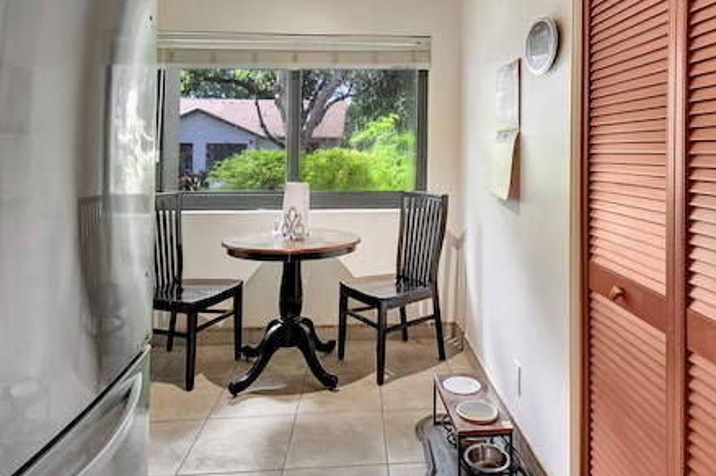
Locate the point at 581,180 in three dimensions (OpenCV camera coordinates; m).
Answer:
(0.67, -0.17, 1.57)

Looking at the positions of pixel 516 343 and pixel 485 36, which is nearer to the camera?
pixel 516 343

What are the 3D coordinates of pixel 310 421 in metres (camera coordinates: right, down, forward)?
(-0.21, 0.83, 2.53)

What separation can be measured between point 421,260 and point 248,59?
1695 millimetres

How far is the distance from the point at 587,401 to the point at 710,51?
1042 millimetres

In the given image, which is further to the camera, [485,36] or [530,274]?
[485,36]

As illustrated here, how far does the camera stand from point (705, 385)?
102 centimetres

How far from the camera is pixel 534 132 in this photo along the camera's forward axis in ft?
6.49

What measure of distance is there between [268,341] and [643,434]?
210 centimetres

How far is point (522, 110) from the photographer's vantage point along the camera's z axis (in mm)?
2111

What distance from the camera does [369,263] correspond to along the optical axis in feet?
12.0

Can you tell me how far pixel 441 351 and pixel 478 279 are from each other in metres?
0.53

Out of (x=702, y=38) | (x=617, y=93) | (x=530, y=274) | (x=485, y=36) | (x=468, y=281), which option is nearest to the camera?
(x=702, y=38)

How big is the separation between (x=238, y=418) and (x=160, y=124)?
2.00 m

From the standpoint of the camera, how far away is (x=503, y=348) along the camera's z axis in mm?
2444

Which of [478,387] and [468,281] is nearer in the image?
[478,387]

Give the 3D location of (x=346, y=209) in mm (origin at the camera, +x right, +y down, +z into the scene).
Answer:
(-68, -193, 3701)

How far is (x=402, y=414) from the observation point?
8.38 ft

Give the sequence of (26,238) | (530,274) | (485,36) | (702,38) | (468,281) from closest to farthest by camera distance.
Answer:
1. (26,238)
2. (702,38)
3. (530,274)
4. (485,36)
5. (468,281)

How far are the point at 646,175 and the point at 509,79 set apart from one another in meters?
1.15

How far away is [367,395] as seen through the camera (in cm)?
279

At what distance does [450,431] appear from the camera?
7.59 ft

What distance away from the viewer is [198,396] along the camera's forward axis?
111 inches
